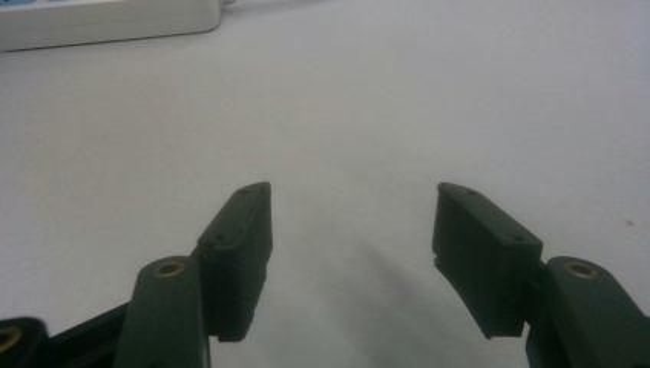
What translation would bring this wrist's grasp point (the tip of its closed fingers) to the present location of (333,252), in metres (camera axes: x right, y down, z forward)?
(-0.005, 0.022, 0.025)

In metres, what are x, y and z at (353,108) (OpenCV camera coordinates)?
(0.016, -0.043, 0.189)

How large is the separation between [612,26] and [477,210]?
24.8cm

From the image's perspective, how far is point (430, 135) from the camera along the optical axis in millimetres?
174

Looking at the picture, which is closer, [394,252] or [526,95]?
[394,252]

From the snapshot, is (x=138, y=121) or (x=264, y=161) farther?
(x=138, y=121)

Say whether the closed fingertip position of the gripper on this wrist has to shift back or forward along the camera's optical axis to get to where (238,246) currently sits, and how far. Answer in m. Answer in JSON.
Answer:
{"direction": "back", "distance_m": 0.045}

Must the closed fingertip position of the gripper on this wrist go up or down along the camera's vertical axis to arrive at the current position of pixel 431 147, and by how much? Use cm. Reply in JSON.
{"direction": "up", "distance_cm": 2.5}

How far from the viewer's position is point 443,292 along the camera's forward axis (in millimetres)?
126

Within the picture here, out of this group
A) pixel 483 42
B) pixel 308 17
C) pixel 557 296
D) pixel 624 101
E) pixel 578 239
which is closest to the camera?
pixel 557 296

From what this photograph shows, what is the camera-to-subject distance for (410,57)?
216 millimetres

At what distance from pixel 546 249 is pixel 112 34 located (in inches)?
11.61

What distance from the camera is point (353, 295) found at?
0.415 feet

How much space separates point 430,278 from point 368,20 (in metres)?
0.20

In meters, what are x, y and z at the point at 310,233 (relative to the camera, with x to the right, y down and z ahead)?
(-0.006, 0.021, 0.143)

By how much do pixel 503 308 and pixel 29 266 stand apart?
17.6 cm

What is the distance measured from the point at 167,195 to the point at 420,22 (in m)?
0.21

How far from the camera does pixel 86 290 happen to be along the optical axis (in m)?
0.13

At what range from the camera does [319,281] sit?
0.13 meters

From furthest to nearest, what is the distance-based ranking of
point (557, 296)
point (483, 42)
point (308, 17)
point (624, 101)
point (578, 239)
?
1. point (308, 17)
2. point (483, 42)
3. point (624, 101)
4. point (578, 239)
5. point (557, 296)

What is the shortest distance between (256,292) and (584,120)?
192mm

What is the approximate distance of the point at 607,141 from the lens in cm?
16.7

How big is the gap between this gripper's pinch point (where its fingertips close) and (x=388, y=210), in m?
0.04

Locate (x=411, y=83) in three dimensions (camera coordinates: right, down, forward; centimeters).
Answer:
(5.2, -6.0, 20.0)

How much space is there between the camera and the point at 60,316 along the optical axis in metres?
0.13

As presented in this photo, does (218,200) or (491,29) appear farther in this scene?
(491,29)

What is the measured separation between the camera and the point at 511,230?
72 millimetres
